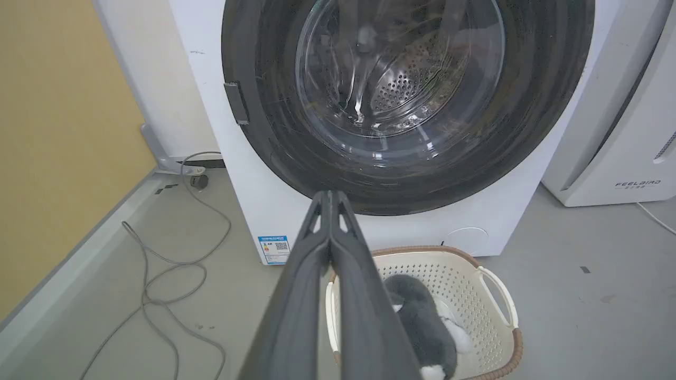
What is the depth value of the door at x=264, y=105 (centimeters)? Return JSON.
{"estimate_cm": 38.5}

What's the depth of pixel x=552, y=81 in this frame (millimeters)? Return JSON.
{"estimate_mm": 339}

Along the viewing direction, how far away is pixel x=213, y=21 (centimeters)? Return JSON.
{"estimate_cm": 34.0}

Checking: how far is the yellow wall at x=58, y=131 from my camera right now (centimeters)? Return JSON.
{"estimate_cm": 67.2}

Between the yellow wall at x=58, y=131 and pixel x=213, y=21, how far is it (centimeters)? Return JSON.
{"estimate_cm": 68.0}

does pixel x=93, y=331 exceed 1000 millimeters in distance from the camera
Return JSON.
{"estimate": false}

